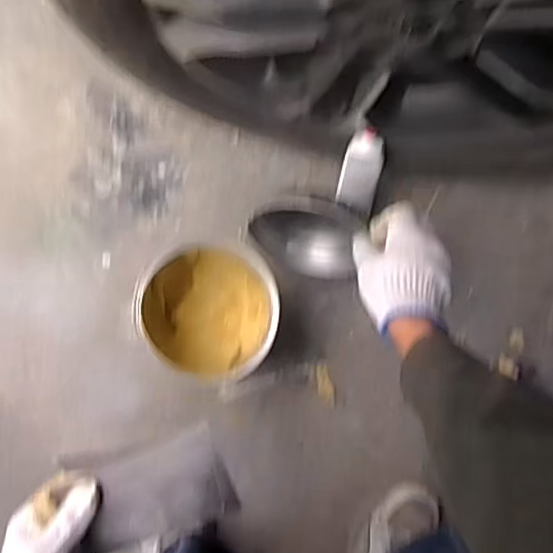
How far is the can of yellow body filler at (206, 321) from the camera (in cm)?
72.5
